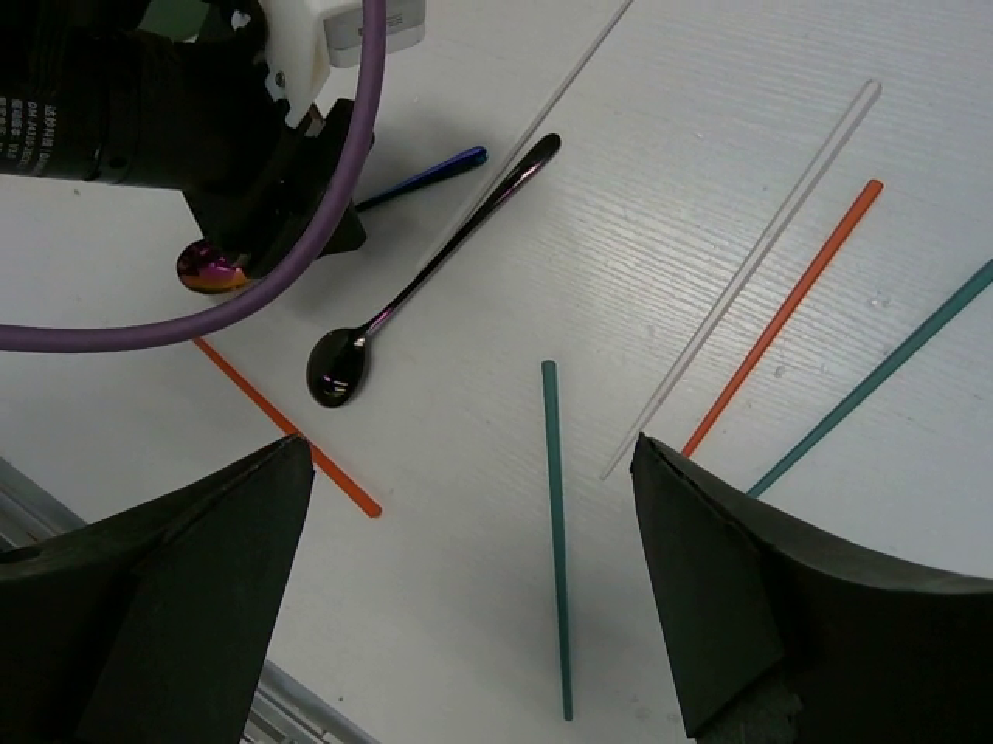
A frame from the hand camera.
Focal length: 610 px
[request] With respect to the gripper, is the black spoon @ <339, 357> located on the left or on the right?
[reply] Left
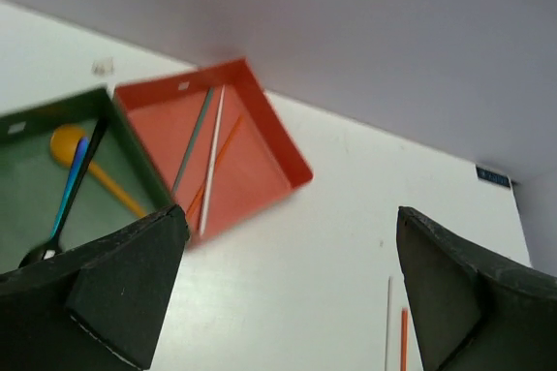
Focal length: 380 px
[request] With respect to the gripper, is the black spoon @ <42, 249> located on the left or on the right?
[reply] Left
